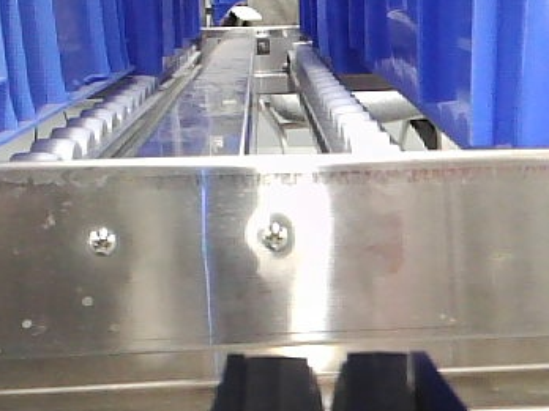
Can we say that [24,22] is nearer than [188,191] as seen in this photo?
No

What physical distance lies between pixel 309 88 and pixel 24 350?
483 mm

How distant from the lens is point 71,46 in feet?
1.64

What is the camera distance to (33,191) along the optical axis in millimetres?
256

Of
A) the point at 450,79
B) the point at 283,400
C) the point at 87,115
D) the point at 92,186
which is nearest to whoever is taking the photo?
the point at 283,400

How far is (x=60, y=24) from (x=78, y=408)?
270 mm

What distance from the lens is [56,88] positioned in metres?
0.43

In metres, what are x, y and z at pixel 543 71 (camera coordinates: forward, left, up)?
(0.278, -0.098, 0.049)

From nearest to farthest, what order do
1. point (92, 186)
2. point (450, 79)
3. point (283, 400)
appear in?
point (283, 400), point (92, 186), point (450, 79)

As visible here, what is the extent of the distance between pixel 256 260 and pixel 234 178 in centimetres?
3.0

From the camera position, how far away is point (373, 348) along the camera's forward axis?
0.27m

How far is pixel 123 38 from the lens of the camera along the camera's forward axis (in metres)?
0.65

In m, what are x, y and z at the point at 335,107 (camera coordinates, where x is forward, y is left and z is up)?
(0.540, -0.043, 0.069)

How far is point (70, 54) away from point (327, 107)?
17.9 cm

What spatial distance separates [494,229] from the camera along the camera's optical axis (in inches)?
10.43

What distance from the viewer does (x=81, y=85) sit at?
0.52 m

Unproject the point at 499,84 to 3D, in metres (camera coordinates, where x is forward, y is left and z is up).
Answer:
(0.303, -0.089, 0.048)

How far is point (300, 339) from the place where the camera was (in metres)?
0.27

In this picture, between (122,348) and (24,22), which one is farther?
(24,22)

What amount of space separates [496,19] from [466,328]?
122mm

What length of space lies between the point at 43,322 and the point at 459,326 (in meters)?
0.14

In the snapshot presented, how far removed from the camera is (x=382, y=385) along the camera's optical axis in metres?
0.10

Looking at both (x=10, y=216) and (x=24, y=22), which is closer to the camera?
(x=10, y=216)
